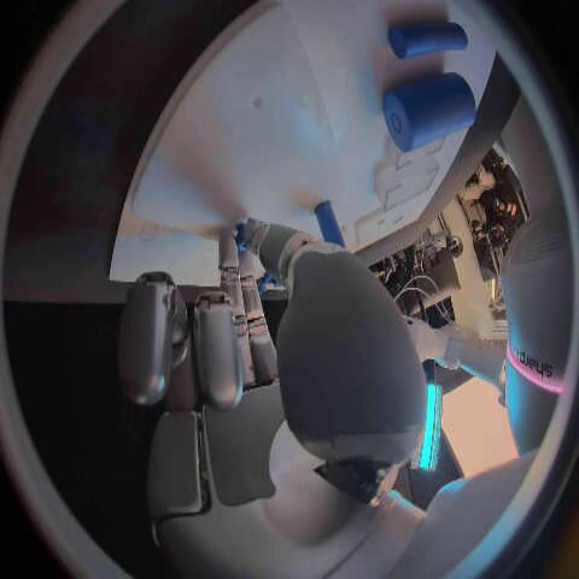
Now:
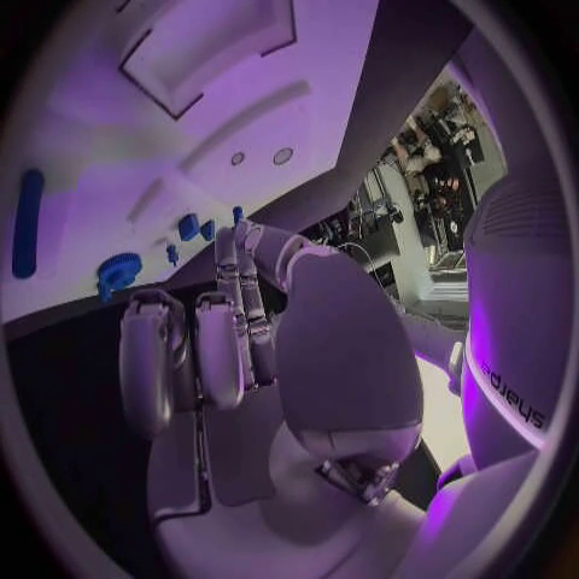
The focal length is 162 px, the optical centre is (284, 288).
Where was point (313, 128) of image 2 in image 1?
[414, 204]
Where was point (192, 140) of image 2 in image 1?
[370, 211]
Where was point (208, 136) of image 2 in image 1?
[376, 211]
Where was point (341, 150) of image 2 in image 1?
[423, 210]
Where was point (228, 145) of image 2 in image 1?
[382, 216]
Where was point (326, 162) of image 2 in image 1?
[413, 218]
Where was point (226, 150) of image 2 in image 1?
[379, 217]
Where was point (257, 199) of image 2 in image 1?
[371, 241]
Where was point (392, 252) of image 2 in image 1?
[452, 286]
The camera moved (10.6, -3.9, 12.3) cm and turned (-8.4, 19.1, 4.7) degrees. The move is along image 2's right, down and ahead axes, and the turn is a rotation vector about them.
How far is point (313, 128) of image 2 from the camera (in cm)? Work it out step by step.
In image 1: (414, 204)
Lens distortion: too large to triangulate
Depth by eye ~ 13.0 cm
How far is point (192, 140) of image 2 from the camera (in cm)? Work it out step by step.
In image 1: (370, 211)
Lens distortion: too large to triangulate
Depth by eye ~ 8.6 cm
